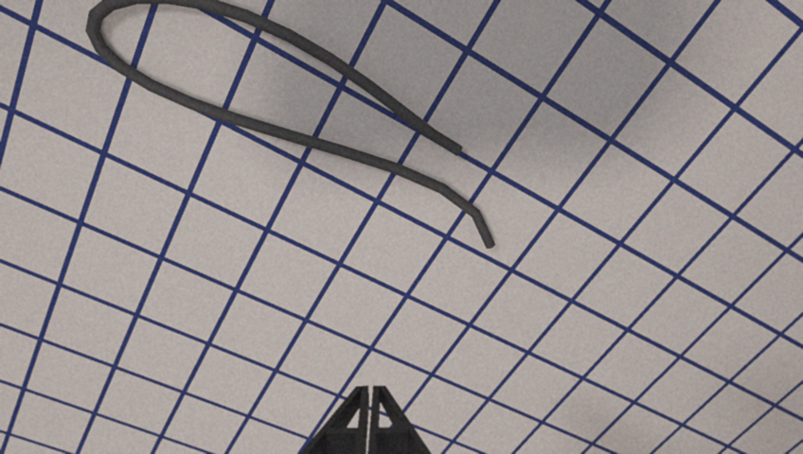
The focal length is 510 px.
### What three-part shift, in the hand's frame, reaches pixel (732, 59) (mm)?
Right: 137 mm / up: 66 mm / forward: 114 mm

### Forward gap along the gripper's axis between gripper tips and pixel (252, 409) (mm)?
117 mm

### How far ahead along the tool axis is pixel (577, 372) from the TCP (mm)?
120 mm

### how far up or down should you move the gripper, in its own frame, to line up on pixel (252, 409) (mm)?
Down: 112 mm

### Relative to my gripper, is pixel (577, 372) on the left or the right?
Right

### Sideways move to line up with pixel (252, 409), please. Report lengths in mm.
Left: 72 mm

